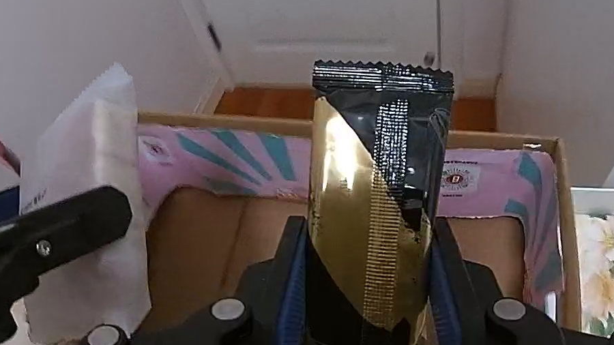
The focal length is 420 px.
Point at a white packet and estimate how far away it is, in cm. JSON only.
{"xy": [89, 149], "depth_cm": 13.2}
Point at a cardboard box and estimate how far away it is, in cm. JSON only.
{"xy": [202, 238], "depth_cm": 30.4}
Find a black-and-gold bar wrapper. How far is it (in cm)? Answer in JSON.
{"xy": [381, 116], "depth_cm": 10.7}
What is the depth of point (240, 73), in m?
1.49
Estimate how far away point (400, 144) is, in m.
0.11
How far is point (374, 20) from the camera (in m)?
1.20
